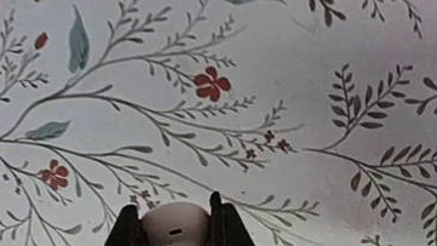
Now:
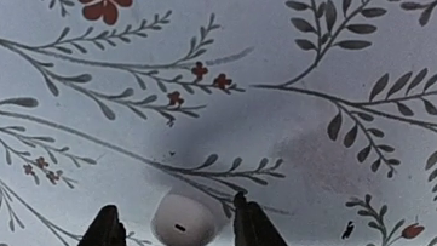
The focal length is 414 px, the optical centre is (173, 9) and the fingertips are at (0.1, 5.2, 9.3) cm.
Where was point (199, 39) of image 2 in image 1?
[271, 115]
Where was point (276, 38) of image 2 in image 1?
[320, 118]
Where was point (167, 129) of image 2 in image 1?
[242, 175]
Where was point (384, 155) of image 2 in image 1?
[390, 205]
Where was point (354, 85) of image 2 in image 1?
[370, 153]
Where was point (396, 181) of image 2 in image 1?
[398, 226]
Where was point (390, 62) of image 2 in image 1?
[396, 138]
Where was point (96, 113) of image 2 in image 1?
[194, 160]
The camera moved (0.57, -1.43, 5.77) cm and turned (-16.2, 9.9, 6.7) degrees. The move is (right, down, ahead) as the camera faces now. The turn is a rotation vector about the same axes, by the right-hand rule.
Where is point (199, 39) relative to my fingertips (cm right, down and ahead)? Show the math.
Match in image 1: (271, 115)
Lens distortion: too large to triangulate
Estimated depth ≈ 10.2 cm
Right of the camera = (x - centre x) * depth / focal length = (199 - 173) * 10.2 / 414 = 0.6 cm
Down from the camera = (y - centre y) * depth / focal length = (39 - 9) * 10.2 / 414 = 0.7 cm
From the fingertips = (right, down, depth) - fingertips = (0.6, 0.7, 10.2) - (0.1, 5.2, 9.3) = (0.5, -4.5, 0.9) cm
Between the fingers? no
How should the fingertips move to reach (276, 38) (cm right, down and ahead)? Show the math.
Match in image 1: (320, 118)
Lens distortion: too large to triangulate
Estimated depth ≈ 9.8 cm
Right of the camera = (x - centre x) * depth / focal length = (276 - 173) * 9.8 / 414 = 2.4 cm
Down from the camera = (y - centre y) * depth / focal length = (38 - 9) * 9.8 / 414 = 0.7 cm
From the fingertips = (right, down, depth) - fingertips = (2.4, 0.7, 9.8) - (0.1, 5.2, 9.3) = (2.3, -4.5, 0.5) cm
Between the fingers? no
